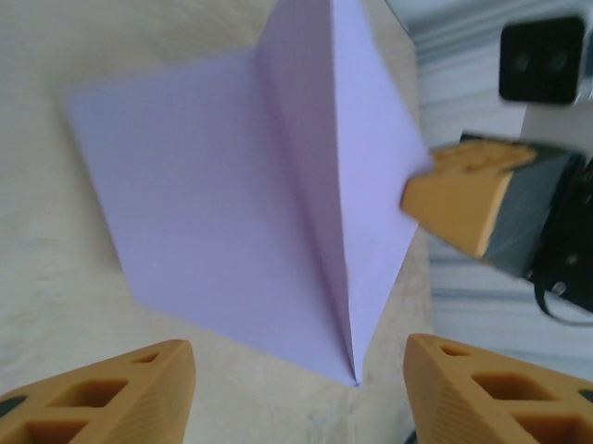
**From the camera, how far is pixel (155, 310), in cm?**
Approx. 21.1 cm.

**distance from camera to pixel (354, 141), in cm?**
Approx. 13.2 cm.

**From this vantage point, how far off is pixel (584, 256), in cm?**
Approx. 16.0 cm.

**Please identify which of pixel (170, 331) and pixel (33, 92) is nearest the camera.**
Pixel (33, 92).

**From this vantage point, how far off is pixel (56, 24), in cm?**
Approx. 17.6 cm.

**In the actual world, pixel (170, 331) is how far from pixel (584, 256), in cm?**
Approx. 21.9 cm.

